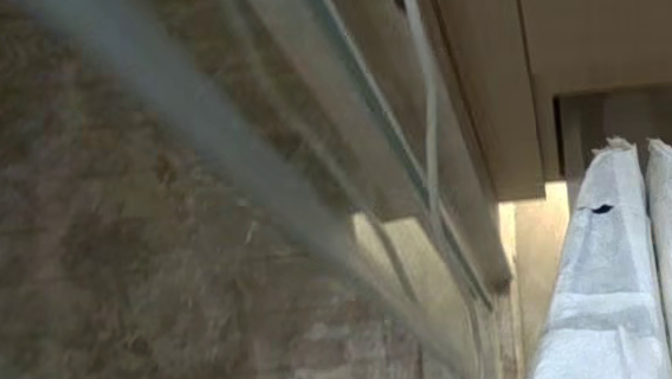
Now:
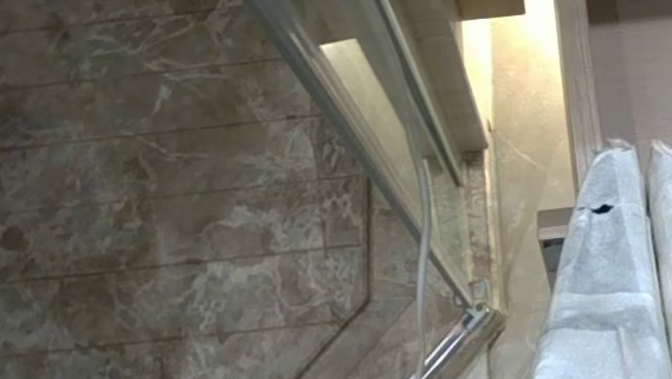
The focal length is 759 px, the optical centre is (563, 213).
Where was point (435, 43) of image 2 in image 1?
[483, 232]
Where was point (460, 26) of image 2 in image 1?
[495, 205]
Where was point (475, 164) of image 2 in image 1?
[503, 292]
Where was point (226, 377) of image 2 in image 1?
out of view
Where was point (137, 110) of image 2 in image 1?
[233, 240]
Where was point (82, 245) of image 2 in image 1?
[196, 353]
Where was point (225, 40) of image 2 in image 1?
[301, 181]
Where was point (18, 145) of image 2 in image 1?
[140, 268]
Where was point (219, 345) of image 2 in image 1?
out of view
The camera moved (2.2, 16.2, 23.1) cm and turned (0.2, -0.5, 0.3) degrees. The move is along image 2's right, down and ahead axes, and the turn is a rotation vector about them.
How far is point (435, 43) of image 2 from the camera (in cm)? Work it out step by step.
In image 1: (483, 232)
Lens distortion: small
Without the rotation = (483, 232) rotated by (-0.2, 0.5, -0.3) degrees = (490, 235)
Disparity in y = 235 - 43 = 192 px
Pixels from centre = 235 - 213 = 22 px
Depth = (focal length * move down - pixels from centre * move ahead) / disparity = (759 * 16.2 - 22 * 23.1) / 192 = (12295.8 - 508.2) / 192 = 11787.6 / 192 = 61.4 cm
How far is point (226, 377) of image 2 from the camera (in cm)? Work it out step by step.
In image 1: out of view, so can't triangulate
Estimated depth ≈ 74.8 cm
